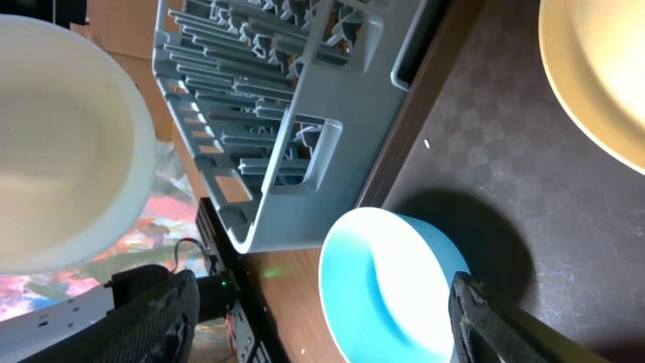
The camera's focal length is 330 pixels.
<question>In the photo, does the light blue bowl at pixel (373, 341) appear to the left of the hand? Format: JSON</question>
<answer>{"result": false}</answer>
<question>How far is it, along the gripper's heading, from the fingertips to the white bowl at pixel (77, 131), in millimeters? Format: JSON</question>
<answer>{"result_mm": 110}</answer>
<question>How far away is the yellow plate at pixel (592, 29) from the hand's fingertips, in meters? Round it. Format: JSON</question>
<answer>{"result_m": 0.18}</answer>
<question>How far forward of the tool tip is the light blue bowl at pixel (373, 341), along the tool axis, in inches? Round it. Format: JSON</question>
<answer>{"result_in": 4}</answer>
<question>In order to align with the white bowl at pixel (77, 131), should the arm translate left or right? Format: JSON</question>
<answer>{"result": "left"}</answer>
